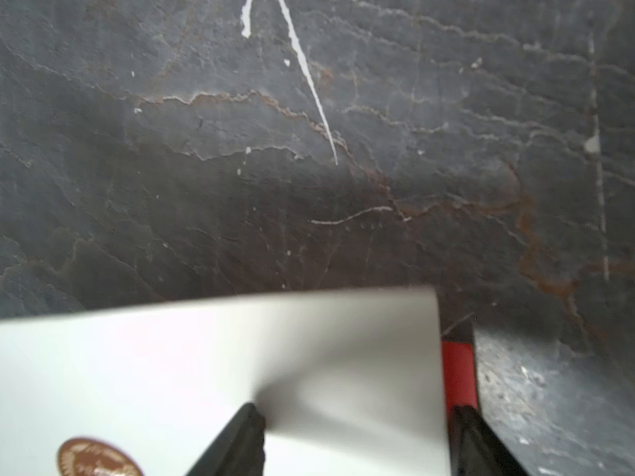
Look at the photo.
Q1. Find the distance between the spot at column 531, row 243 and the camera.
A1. Around 9.3 centimetres

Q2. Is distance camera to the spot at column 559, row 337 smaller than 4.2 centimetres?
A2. Nope

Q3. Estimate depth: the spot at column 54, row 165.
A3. Around 20.2 centimetres

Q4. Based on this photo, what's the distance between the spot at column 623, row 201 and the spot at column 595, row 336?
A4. Around 3.7 centimetres

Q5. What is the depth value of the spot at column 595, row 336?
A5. Around 9.1 centimetres

